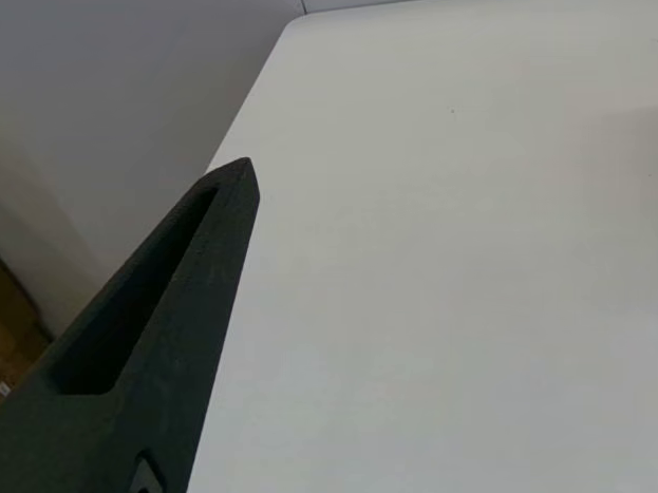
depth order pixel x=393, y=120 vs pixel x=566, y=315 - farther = Pixel x=393, y=120
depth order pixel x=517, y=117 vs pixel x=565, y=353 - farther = Pixel x=517, y=117
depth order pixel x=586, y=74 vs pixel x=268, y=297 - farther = Pixel x=586, y=74
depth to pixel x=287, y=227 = 47.5 centimeters
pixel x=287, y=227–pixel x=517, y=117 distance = 19.0 centimeters
